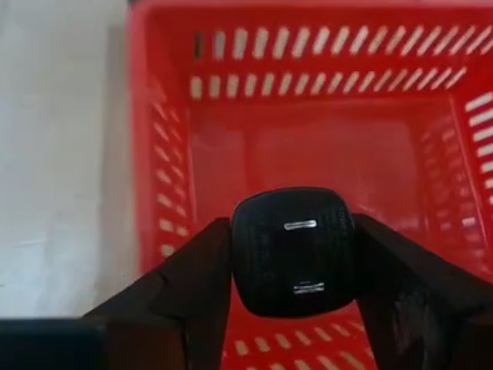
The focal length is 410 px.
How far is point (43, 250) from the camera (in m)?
0.145
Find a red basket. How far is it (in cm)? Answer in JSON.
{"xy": [355, 145], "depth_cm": 17.4}
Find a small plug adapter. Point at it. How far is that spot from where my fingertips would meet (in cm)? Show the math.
Where the fingertips would meet: at (294, 231), depth ≈ 11.0 cm
Small plug adapter: at (294, 249), depth ≈ 9.2 cm
Ahead = object depth - fingertip depth = 9.2 - 11.0 = -1.8 cm
Right of the fingertips ≈ -0.2 cm
Down from the fingertips ≈ 0.1 cm
Distance = √(ahead² + right² + down²) = √((-1.8)² + (-0.2)² + 0.1²) = 1.8 cm
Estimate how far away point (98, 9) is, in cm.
17.3
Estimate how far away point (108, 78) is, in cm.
16.6
